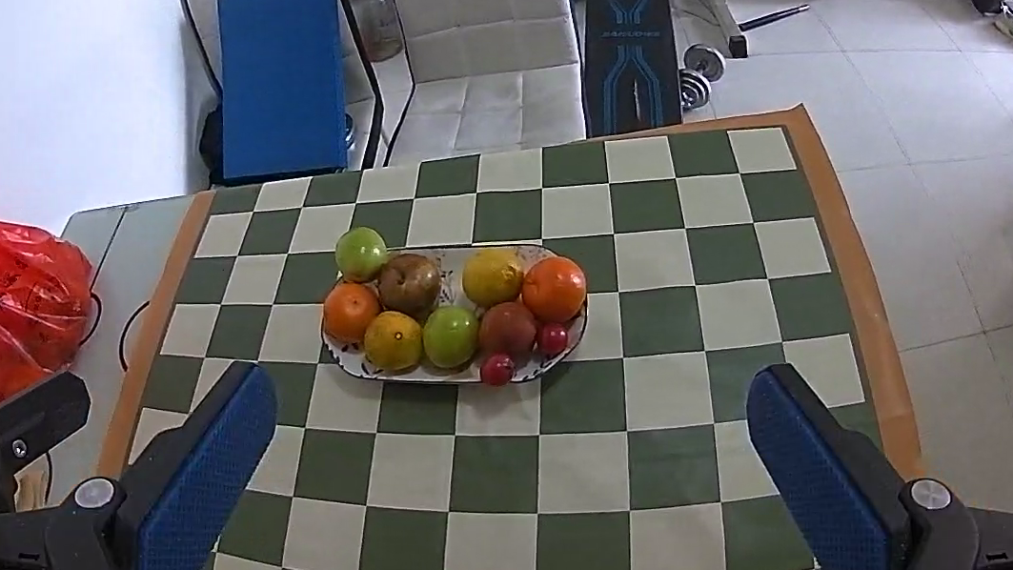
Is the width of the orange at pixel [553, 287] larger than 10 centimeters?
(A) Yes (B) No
(B) No

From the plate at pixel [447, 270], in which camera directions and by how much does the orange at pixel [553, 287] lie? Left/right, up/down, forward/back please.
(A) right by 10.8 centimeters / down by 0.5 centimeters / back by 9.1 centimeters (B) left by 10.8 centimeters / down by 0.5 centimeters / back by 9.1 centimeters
(A) right by 10.8 centimeters / down by 0.5 centimeters / back by 9.1 centimeters

